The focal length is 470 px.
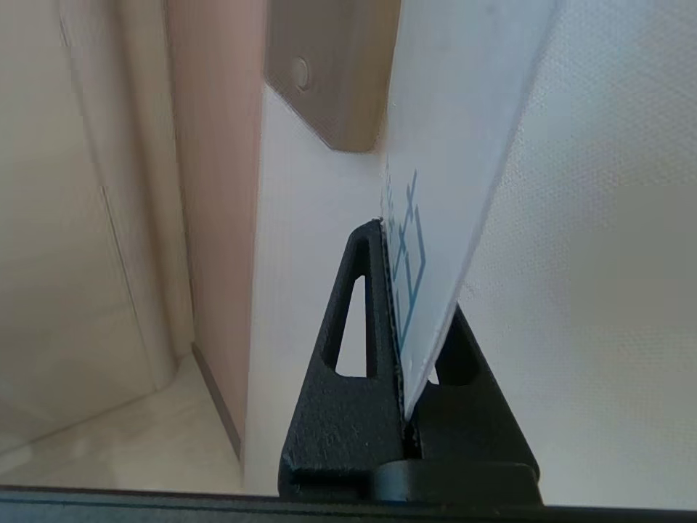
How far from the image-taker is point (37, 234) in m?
0.58

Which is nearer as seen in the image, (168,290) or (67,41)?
(67,41)

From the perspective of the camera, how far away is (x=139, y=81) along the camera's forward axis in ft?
1.83

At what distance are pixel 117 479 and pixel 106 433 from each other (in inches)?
3.78

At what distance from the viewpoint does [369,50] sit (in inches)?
6.62

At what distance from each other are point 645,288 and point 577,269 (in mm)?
18

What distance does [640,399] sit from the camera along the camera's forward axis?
0.406ft

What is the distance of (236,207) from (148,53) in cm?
22.9

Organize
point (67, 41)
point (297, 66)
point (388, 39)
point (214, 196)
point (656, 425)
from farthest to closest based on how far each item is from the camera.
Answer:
point (214, 196), point (67, 41), point (297, 66), point (388, 39), point (656, 425)

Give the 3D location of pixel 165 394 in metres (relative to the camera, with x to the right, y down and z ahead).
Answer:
(-0.385, 0.279, 0.968)

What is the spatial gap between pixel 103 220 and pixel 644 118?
0.65 meters

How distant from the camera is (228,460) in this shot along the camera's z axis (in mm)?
884

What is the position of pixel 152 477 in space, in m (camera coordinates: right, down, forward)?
(-0.370, 0.407, 0.861)

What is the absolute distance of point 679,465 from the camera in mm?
120

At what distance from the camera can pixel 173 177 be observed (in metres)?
0.69

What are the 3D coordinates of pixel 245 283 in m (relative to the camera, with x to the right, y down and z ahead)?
(-0.126, 0.027, 0.563)

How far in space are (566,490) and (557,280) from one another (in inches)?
3.06

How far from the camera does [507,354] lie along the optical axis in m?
0.16

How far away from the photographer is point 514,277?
0.15 metres

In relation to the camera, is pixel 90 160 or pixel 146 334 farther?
pixel 146 334

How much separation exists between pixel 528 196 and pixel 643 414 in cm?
6.6

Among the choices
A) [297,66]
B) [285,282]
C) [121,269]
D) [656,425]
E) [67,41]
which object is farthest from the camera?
[121,269]
